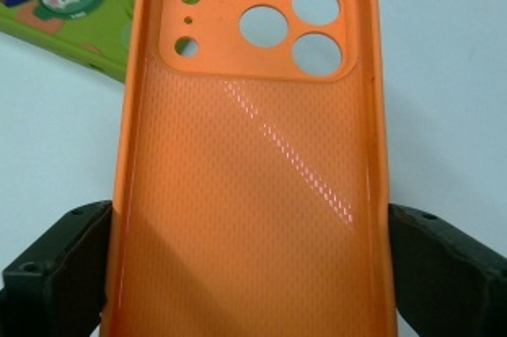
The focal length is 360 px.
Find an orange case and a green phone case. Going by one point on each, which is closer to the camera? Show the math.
Orange case: at (251, 295), depth ≈ 8.4 cm
Green phone case: at (75, 28), depth ≈ 19.7 cm
Comparison: 8.4 < 19.7
Closer: orange case
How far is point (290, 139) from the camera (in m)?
0.094
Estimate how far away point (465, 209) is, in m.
0.161
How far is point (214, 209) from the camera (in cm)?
8.9
